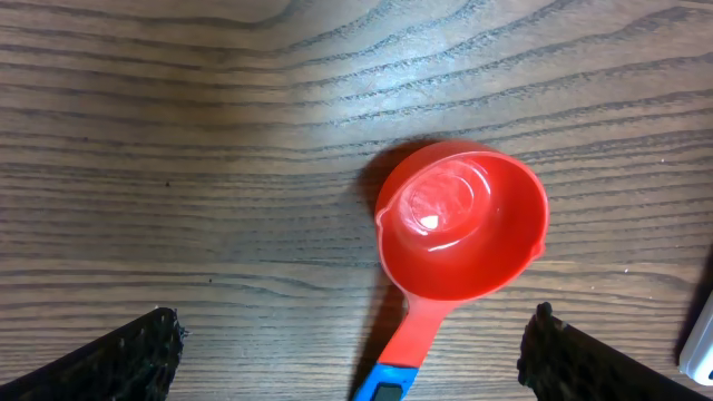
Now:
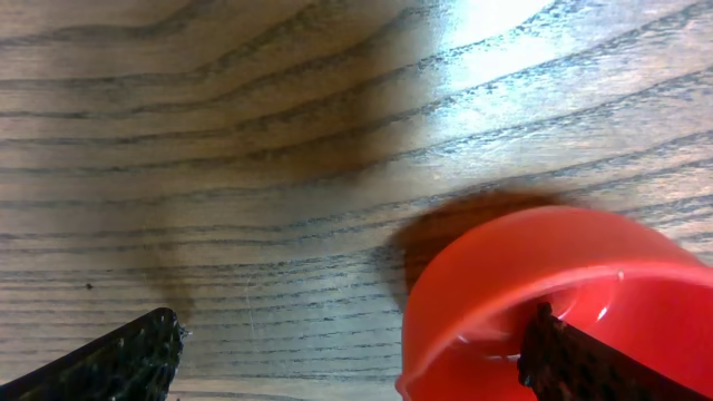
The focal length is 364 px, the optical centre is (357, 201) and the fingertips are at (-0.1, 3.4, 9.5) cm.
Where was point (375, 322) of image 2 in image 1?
[355, 221]
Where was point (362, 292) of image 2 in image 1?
[349, 199]
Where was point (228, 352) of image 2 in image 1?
[255, 241]
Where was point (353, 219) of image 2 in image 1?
[351, 149]
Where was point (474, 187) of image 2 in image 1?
[419, 135]
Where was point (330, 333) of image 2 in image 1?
[325, 228]
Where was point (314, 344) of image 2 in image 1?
[314, 236]
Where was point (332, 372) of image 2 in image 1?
[323, 259]
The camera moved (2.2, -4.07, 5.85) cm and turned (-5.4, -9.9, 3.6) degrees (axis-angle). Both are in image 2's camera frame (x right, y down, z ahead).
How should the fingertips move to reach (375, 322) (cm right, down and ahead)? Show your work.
Same point in image 1: (355, 221)
Lens distortion: small
Corrected for the turn = (355, 221) rotated by (5.4, 9.9, -3.6) degrees = (419, 185)
Shift in y = 185 - 322 = -137 px
Pixels from centre = 185 - 201 = -16 px
Depth = (focal length * move down - pixels from centre * move ahead) / shift = (364 * (-4.07) - (-16) * 5.85) / (-137) = (-1481.48 - (-93.6)) / (-137) = -1387.88 / (-137) = 10.1 cm
Right of the camera = (x - centre x) * depth / focal length = (375 - 357) * 10.1 / 364 = 0.5 cm
Down from the camera = (y - centre y) * depth / focal length = (322 - 201) * 10.1 / 364 = 3.4 cm
Offset = (right, down, depth) - fingertips = (0.5, 3.4, 10.1) - (-0.1, 3.4, 9.5) = (0.6, 0.0, 0.6) cm
Would the fingertips close on that exact spot? maybe
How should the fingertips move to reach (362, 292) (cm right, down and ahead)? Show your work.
Same point in image 1: (349, 199)
Lens distortion: small
Corrected for the turn = (349, 199) rotated by (5.4, 9.9, -3.6) degrees = (411, 163)
Shift in y = 163 - 292 = -129 px
Pixels from centre = 163 - 201 = -38 px
Depth = (focal length * move down - pixels from centre * move ahead) / shift = (364 * (-4.07) - (-38) * 5.85) / (-129) = (-1481.48 - (-222.3)) / (-129) = -1259.18 / (-129) = 9.8 cm
Right of the camera = (x - centre x) * depth / focal length = (362 - 357) * 9.8 / 364 = 0.1 cm
Down from the camera = (y - centre y) * depth / focal length = (292 - 201) * 9.8 / 364 = 2.5 cm
Offset = (right, down, depth) - fingertips = (0.1, 2.5, 9.8) - (-0.1, 3.4, 9.5) = (0.2, -0.9, 0.3) cm
Would the fingertips close on that exact spot? maybe
